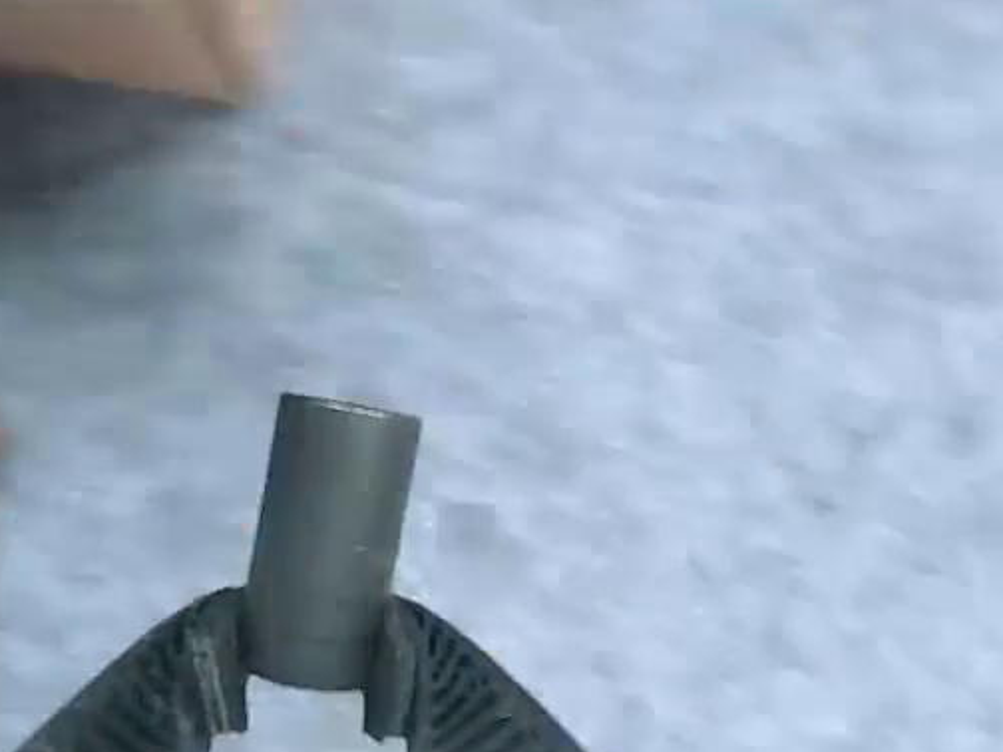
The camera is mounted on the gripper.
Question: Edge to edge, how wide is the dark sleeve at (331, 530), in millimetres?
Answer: About 18 mm.

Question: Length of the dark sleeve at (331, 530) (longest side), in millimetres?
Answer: About 36 mm.

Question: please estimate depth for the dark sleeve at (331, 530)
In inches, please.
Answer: About 4.5 in.

